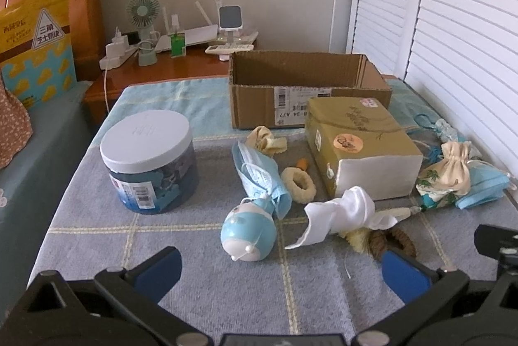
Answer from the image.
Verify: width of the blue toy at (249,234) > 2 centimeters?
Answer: yes
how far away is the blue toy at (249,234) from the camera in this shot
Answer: 0.237 meters
